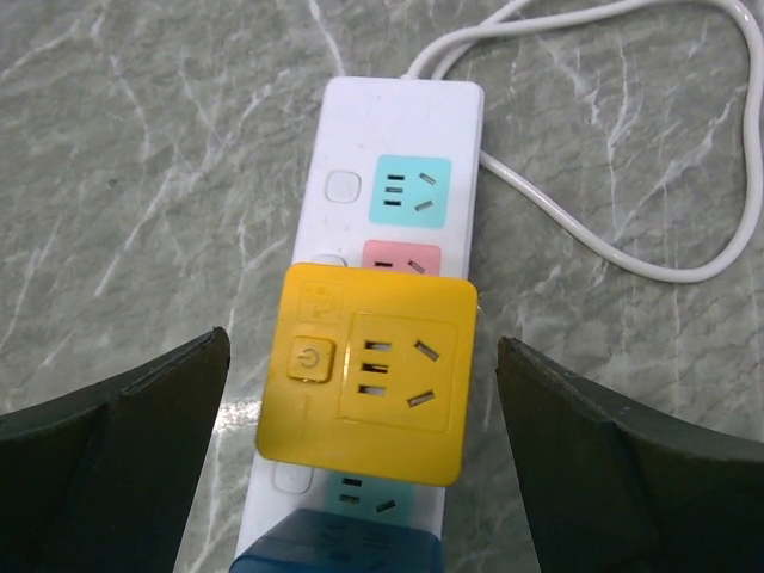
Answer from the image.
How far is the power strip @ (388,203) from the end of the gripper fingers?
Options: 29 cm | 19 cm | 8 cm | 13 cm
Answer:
8 cm
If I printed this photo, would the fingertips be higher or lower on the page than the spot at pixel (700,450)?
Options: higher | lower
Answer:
higher
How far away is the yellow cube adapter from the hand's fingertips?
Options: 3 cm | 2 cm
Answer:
2 cm
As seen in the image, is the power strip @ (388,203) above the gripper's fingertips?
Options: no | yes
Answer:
yes
